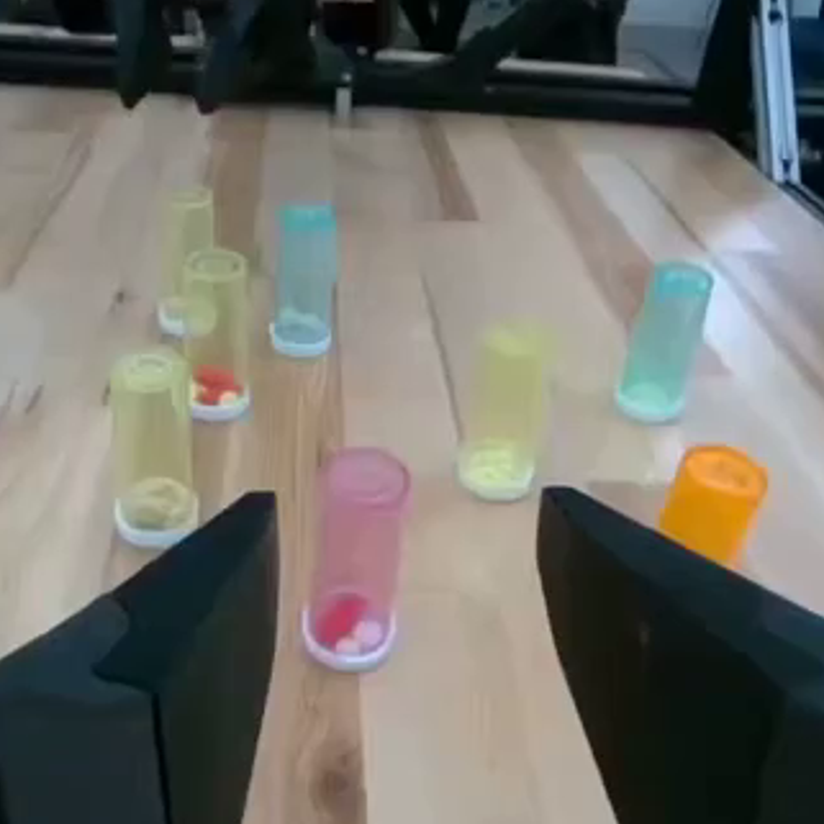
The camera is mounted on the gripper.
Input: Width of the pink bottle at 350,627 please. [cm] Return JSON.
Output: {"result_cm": 2.1}
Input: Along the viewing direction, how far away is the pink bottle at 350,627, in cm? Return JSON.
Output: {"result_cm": 22.9}
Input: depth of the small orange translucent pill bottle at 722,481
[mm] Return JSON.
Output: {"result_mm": 215}
